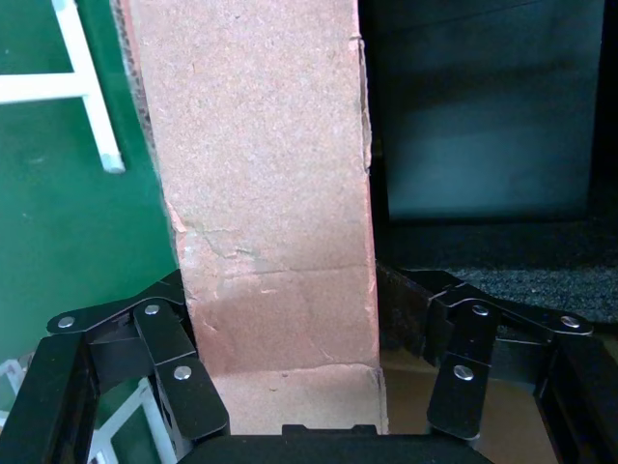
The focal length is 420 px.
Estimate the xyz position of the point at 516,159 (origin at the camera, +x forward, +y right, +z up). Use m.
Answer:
(0.303, 0.142, 0.050)

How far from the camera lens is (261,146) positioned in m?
0.10

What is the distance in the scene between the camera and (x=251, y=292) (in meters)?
0.12

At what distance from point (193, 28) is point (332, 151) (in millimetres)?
43

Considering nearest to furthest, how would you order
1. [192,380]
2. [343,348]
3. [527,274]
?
[192,380] → [343,348] → [527,274]

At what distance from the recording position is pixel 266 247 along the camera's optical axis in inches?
4.38

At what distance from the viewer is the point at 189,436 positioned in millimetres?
73

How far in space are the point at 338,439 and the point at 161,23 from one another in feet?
0.31

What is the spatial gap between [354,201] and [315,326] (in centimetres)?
3.7

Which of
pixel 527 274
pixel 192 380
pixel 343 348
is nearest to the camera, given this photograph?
pixel 192 380

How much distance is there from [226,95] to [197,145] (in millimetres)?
14

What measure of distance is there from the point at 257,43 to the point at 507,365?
10.4 cm

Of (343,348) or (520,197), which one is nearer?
(343,348)

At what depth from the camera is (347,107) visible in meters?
0.10

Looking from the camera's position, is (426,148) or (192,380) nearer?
(192,380)

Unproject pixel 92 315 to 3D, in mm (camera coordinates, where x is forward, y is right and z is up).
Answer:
(112, -60, -23)

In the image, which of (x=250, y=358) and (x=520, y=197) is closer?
(x=250, y=358)

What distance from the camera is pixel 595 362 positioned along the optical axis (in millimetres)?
102

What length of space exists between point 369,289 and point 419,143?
22.0 cm

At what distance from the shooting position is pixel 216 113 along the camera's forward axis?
10.1 cm

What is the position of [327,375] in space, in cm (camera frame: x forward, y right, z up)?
(12.2, 0.5, -4.2)

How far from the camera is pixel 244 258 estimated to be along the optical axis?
112mm

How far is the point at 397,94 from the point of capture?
0.30 metres
